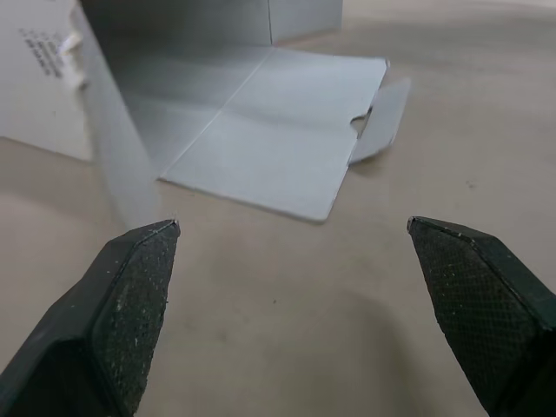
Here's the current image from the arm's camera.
1. Not the pixel distance, the real one: how far is the spot at 395,96 from the spot at 281,228?
approximately 121 millimetres
2. Is the spot at 395,96 or the spot at 485,189 the nearer one?
the spot at 485,189
3. The spot at 281,228: less than 200 millimetres from camera?
yes
4. Distance from camera to the spot at 168,253: does it exceed 180 millimetres?
no
5. Of the spot at 486,286 and the spot at 317,177, which has the smaller depth?
the spot at 486,286
6. Give the depth of the spot at 55,210 relative to the camera.
approximately 152 millimetres
7. Give the 3D distance separating the spot at 168,253 and the spot at 485,189.
approximately 135 millimetres
